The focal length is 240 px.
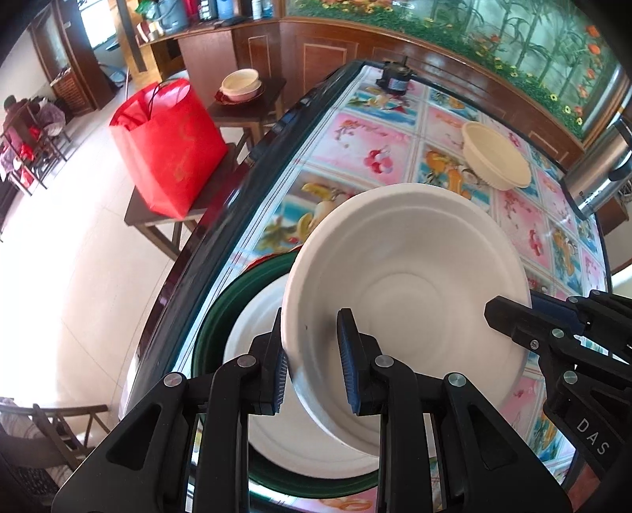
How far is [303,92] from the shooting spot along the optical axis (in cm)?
113.6

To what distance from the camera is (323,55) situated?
2.910 feet

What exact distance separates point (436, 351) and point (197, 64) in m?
1.58

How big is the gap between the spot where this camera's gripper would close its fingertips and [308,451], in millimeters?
120

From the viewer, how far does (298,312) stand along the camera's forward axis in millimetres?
91

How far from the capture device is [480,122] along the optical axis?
1.193ft

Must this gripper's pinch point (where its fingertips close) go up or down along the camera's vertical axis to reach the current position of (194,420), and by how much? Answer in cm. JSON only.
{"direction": "down", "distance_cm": 2.1}

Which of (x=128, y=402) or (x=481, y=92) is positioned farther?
(x=481, y=92)

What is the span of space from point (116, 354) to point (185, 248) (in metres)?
1.05

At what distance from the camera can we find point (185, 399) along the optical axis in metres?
0.06

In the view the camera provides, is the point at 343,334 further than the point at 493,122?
No

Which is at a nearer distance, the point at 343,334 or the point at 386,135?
the point at 343,334

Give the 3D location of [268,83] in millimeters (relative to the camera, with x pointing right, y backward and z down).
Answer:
(-185, -803, -717)

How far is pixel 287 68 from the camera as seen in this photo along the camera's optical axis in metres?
1.01

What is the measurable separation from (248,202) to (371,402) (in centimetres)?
23.8

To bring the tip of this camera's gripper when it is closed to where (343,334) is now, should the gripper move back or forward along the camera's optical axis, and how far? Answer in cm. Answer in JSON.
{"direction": "back", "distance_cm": 3.6}

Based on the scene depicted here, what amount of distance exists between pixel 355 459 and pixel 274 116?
1.22 meters

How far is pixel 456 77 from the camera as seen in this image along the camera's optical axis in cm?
72.7

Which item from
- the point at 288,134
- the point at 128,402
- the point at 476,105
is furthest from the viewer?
the point at 476,105

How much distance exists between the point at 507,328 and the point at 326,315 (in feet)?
0.33

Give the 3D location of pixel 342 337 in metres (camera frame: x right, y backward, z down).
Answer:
(0.012, -0.095, 0.032)

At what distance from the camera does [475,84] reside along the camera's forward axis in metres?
0.70

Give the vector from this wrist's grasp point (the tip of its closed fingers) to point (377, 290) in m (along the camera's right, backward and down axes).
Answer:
(0.036, -0.003, -0.017)

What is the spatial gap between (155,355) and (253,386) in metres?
0.19

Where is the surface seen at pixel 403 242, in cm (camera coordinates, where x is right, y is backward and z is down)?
(5.0, -12.9, -0.9)

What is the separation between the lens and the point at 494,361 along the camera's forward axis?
0.10 meters

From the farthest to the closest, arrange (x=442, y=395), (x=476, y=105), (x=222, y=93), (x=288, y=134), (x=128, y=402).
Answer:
(x=222, y=93) → (x=476, y=105) → (x=288, y=134) → (x=128, y=402) → (x=442, y=395)
